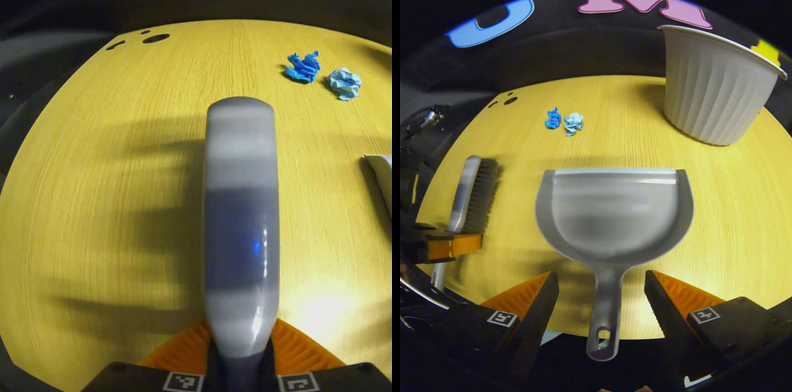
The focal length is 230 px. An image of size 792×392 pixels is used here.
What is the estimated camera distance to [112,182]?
0.194 m

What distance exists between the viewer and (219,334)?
88 mm

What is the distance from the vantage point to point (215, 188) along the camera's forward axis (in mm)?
107

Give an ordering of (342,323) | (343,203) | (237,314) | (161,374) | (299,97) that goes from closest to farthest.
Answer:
(161,374)
(237,314)
(342,323)
(343,203)
(299,97)

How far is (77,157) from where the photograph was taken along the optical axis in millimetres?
218

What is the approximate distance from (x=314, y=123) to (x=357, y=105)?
0.272 feet

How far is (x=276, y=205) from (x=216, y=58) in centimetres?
27.5

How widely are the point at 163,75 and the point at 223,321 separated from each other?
0.303 meters

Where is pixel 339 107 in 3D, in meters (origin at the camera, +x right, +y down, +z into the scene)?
(0.152, -0.119, 0.198)

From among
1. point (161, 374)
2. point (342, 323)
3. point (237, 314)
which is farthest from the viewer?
point (342, 323)

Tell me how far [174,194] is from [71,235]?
104mm

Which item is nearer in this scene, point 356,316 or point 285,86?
point 356,316

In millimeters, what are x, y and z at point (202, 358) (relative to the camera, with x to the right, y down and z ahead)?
(-2, 84, 80)

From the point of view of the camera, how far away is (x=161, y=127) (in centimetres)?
21.2

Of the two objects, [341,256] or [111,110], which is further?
[111,110]

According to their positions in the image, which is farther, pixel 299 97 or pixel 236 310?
pixel 299 97

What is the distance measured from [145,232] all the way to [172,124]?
0.388 ft

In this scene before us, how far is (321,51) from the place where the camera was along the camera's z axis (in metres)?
0.257

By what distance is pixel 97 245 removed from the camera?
0.172 meters

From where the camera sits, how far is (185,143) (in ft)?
0.652

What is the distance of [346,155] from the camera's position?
0.568 feet

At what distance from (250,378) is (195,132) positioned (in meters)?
0.214

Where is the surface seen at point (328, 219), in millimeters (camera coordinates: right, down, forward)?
(102, 20, 153)
